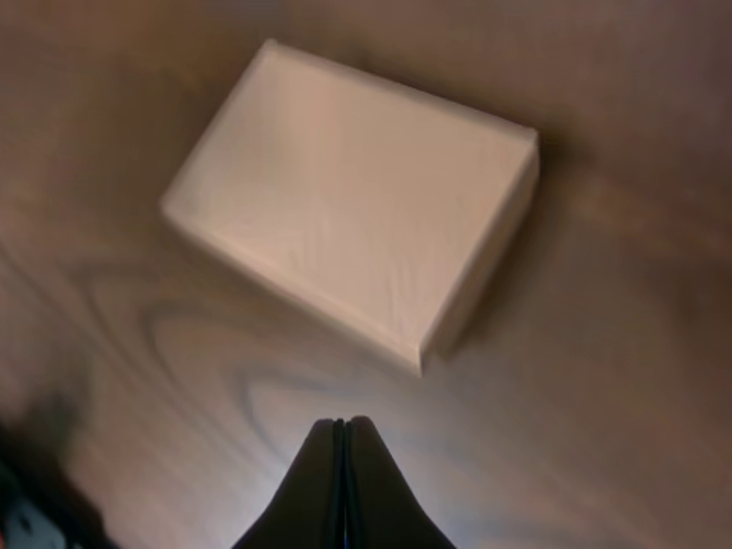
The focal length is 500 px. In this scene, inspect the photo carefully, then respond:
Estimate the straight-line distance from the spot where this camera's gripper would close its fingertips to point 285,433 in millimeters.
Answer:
295

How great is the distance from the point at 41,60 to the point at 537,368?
633 mm

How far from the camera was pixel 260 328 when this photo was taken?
0.399 meters

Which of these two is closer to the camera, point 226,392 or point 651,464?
point 651,464

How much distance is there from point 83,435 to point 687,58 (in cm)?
56.5

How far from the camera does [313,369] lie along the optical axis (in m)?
0.378

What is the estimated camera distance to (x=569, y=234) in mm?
353

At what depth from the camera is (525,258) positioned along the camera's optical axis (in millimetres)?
357

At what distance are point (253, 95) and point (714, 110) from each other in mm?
317

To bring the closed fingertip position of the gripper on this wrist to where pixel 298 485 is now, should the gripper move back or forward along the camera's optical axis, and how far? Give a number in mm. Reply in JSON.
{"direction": "back", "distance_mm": 27}

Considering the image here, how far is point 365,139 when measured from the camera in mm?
296

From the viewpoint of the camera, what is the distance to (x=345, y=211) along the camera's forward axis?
0.287 m

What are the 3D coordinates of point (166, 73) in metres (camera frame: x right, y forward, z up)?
(-0.206, 0.501, 0.208)

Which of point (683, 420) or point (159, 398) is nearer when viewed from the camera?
point (683, 420)

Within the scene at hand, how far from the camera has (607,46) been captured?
38.0 cm

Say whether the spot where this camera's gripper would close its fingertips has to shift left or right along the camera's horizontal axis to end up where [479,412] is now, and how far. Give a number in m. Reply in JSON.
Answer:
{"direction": "right", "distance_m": 0.081}

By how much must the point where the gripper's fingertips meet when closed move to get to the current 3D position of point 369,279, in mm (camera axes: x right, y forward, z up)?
(6, 177, 31)

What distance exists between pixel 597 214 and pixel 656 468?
0.167 metres

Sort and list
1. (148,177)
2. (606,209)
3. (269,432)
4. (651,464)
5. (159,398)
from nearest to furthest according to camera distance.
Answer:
(651,464) → (606,209) → (269,432) → (159,398) → (148,177)

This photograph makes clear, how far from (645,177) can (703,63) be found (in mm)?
96

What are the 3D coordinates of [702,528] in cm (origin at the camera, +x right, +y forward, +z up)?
(19.4, 29.2, -14.7)

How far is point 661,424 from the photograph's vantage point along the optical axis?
1.016ft

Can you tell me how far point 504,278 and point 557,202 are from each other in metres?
0.068

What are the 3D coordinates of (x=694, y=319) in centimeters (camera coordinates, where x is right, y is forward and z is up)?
(20.8, 31.9, -2.8)

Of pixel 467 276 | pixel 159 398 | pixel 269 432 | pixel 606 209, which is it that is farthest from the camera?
pixel 159 398

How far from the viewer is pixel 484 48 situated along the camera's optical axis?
40.8cm

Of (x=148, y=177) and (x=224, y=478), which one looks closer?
(x=224, y=478)
